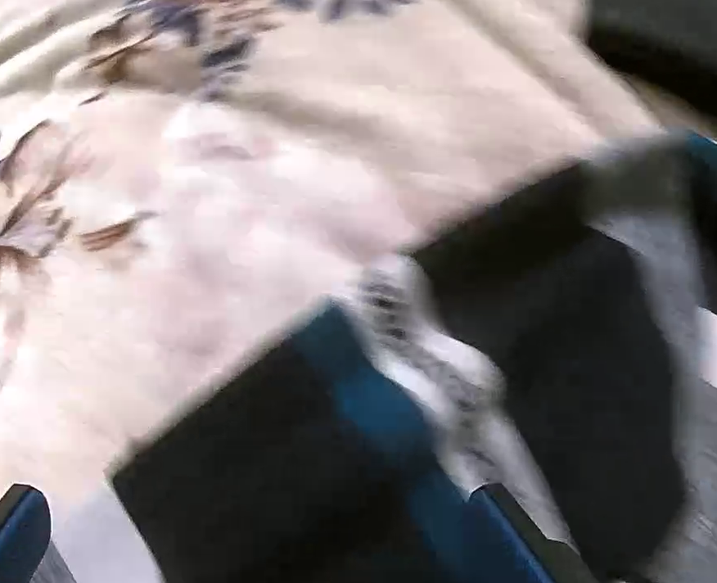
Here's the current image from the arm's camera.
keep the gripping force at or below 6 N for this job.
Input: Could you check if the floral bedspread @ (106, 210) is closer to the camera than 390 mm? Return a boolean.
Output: true
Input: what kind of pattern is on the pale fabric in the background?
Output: flowers and leaves
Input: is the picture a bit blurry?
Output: yes, it's blurry
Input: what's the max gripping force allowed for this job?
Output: the gripping force should stay at or below 6 N.
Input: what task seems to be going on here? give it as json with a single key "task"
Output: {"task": "handling or folding cloth items"}
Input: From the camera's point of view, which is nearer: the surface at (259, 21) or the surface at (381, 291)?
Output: the surface at (381, 291)
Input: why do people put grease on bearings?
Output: grease cuts down friction and wear so the parts turn smoothly.
